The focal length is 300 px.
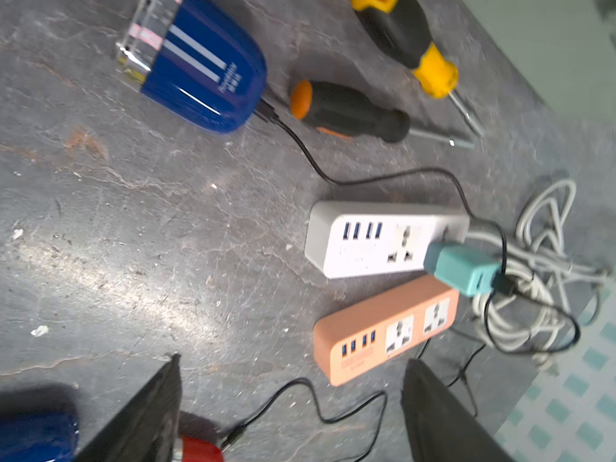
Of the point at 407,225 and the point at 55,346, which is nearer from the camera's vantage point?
the point at 55,346

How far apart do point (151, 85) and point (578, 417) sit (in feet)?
2.794

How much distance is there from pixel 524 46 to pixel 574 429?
0.691 metres

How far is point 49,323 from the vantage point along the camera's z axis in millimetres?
177

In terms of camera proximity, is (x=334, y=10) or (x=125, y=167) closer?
(x=125, y=167)

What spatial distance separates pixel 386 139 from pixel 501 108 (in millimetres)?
165

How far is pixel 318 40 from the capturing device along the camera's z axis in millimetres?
197

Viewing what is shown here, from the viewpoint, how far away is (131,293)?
0.195m

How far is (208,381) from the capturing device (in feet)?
0.819

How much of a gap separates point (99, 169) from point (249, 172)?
3.51 inches

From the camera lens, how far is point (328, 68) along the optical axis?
0.207 meters

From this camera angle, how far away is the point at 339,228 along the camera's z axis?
221 millimetres

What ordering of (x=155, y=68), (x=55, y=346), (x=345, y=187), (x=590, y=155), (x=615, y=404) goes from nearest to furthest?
(x=155, y=68) < (x=55, y=346) < (x=345, y=187) < (x=590, y=155) < (x=615, y=404)

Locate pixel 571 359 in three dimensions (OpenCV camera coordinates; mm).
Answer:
(537, 244, 662)

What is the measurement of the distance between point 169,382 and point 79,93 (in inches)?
5.76

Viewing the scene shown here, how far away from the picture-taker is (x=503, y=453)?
0.065 meters

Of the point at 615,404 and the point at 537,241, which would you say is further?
the point at 615,404

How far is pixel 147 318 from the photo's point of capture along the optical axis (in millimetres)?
206

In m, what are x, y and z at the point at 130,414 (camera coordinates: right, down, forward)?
(-0.043, 0.041, 0.072)

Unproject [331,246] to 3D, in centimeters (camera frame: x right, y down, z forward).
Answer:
(1.7, 1.0, 22.4)

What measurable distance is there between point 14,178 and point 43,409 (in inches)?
5.65

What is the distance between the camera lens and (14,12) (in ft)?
0.414

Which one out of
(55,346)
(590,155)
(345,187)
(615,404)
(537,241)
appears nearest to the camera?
(55,346)
